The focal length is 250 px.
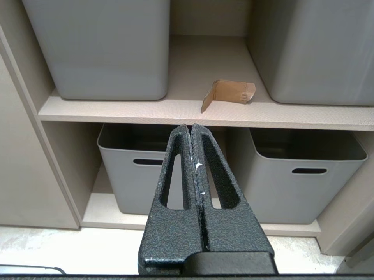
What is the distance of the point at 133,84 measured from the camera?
49.3cm

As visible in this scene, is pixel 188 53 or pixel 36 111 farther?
pixel 188 53

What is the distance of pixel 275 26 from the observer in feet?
1.674

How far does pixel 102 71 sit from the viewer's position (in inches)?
18.51

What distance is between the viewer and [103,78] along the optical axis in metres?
0.482

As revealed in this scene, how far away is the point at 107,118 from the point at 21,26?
21.7 cm

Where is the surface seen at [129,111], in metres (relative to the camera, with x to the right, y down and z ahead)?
(-0.116, -0.057, 0.504)

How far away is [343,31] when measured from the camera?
1.426 feet

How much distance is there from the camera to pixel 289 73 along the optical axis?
0.492 meters

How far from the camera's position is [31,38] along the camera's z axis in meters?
0.448

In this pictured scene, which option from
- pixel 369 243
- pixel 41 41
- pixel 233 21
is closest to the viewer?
pixel 41 41

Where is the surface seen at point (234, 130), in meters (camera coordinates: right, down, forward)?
(0.142, -0.030, 0.771)

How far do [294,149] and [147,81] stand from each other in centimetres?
66.7

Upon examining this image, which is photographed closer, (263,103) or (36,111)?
(36,111)

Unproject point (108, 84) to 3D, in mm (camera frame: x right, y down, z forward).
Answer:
(-155, -110, 491)

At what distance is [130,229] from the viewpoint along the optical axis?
2.536ft

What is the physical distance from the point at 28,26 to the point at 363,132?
748mm

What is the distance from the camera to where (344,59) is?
47.0cm

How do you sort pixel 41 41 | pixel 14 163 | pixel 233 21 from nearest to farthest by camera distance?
pixel 41 41
pixel 14 163
pixel 233 21

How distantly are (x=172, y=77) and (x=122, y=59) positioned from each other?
17.4cm

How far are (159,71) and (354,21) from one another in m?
0.332

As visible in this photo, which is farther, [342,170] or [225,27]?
[225,27]

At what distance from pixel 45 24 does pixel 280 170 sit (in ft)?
1.839
